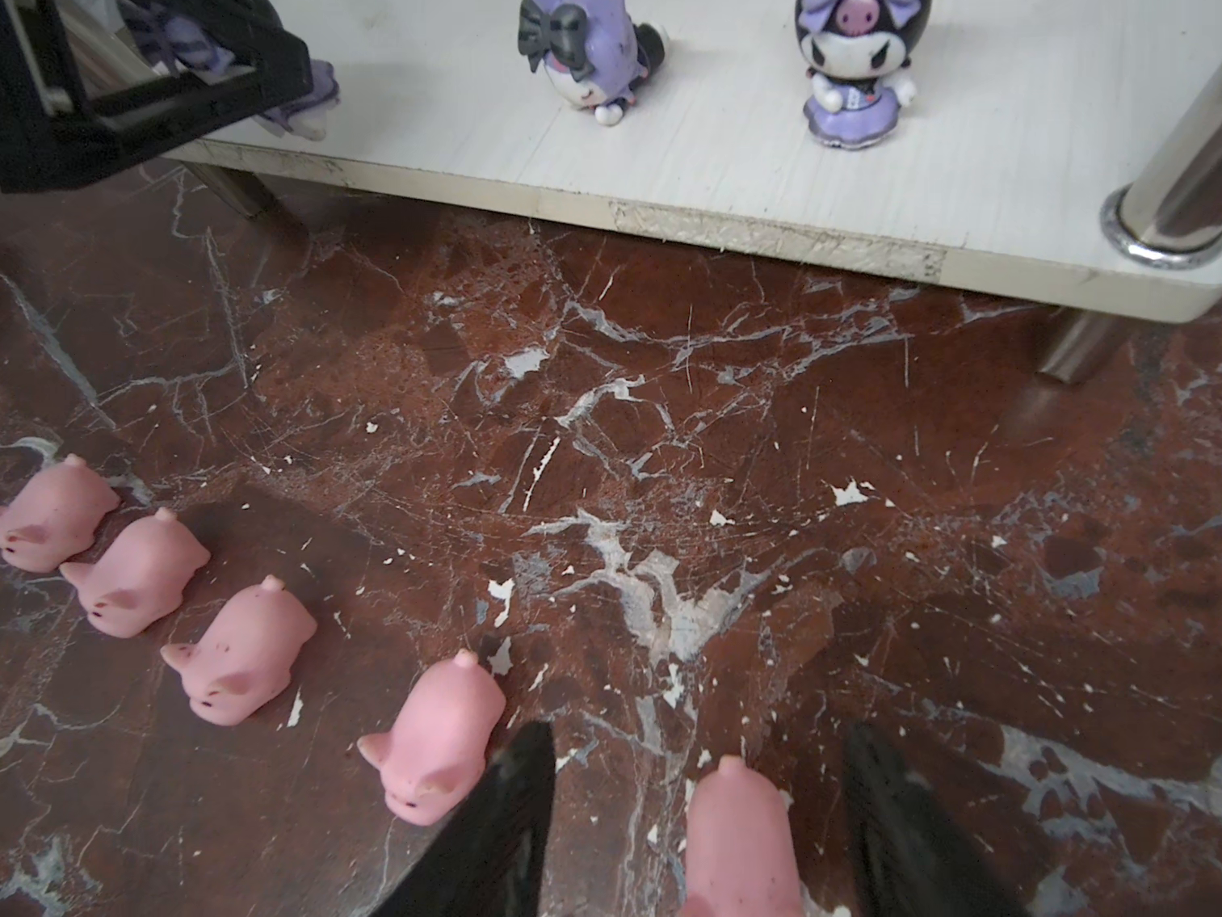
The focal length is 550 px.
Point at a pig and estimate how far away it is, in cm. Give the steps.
Location: (737, 837)
Edge pixels: (686, 835), (791, 835)
Apparent size = 791 - 686 = 105 px
True size ≈ 2.9 cm
Depth = focal length · true size / apparent size = 550 · 2.9 / 105 = 15.2 cm
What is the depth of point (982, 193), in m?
0.171
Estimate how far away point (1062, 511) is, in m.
0.191
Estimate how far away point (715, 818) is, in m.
0.153
